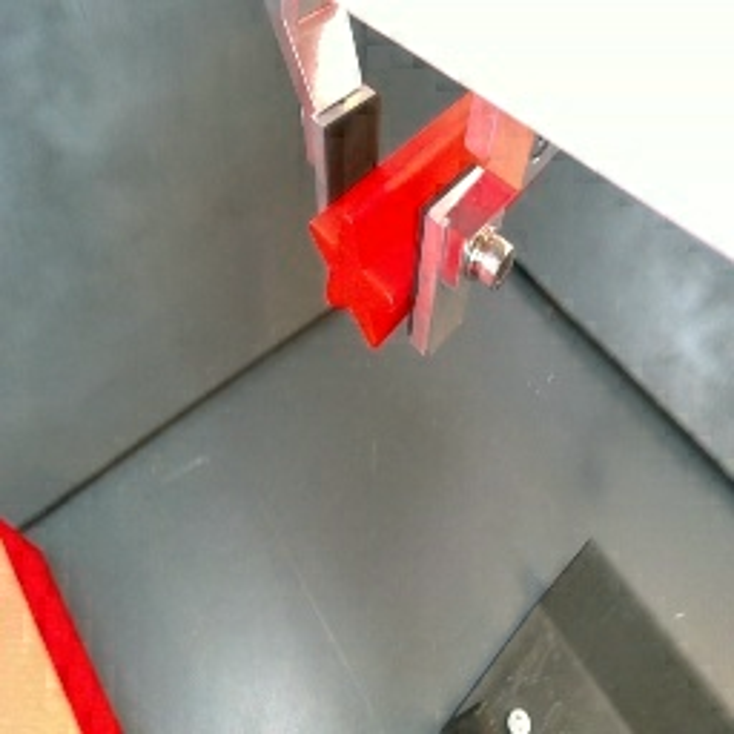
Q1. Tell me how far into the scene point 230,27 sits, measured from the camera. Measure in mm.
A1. 290

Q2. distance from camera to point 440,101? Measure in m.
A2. 0.371

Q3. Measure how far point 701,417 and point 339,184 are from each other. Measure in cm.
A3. 29.3

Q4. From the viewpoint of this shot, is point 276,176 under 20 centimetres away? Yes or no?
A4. No.

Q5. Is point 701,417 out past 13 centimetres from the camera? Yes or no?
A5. Yes.

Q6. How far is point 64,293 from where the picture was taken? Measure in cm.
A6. 26.3

